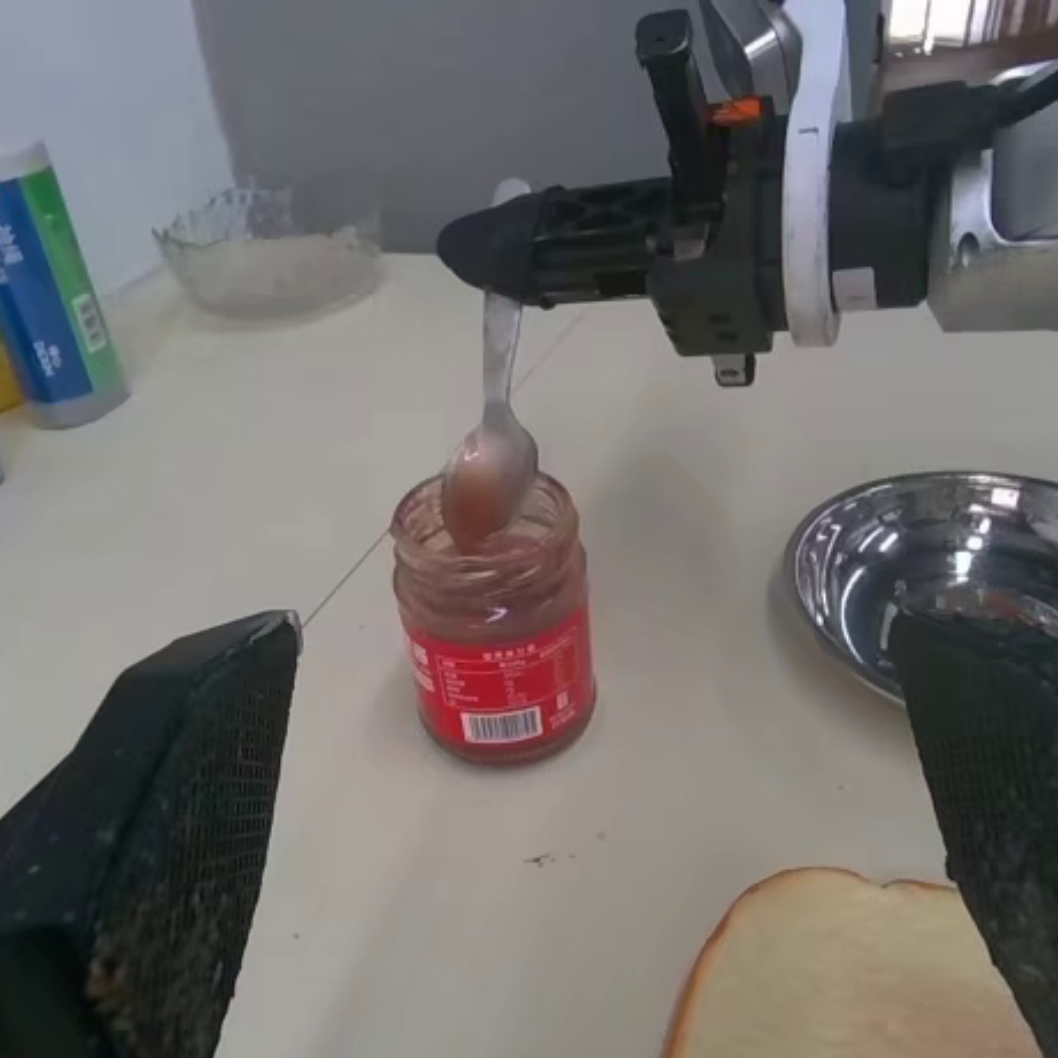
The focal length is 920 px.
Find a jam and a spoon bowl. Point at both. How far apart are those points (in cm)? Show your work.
Jam: pixel (493, 624), depth ≈ 24.8 cm
Spoon bowl: pixel (491, 477), depth ≈ 24.6 cm
Offset in the image plane ≈ 4.0 cm
Depth offset = 24.8 - 24.6 = 0.2 cm
Straight-line distance = √(offset in the image plane² + depth offset²) = √(4.0² + 0.2²) = 4.0 cm
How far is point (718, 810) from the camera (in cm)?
26.2
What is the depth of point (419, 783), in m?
0.28
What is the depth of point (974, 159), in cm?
20.5
